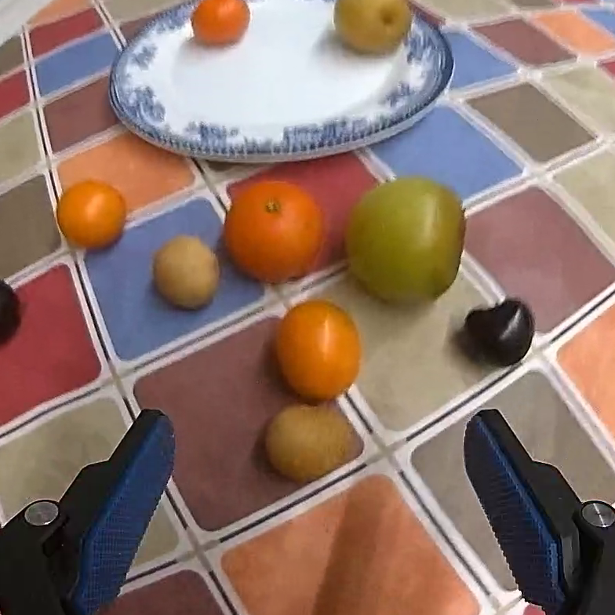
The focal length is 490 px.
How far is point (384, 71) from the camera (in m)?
0.28
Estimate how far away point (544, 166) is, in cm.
24.4
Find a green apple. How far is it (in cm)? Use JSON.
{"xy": [405, 238], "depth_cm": 16.8}
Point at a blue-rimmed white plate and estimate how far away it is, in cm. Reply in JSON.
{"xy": [156, 120], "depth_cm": 24.5}
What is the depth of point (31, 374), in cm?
18.1
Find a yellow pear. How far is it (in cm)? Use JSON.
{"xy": [372, 16], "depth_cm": 26.2}
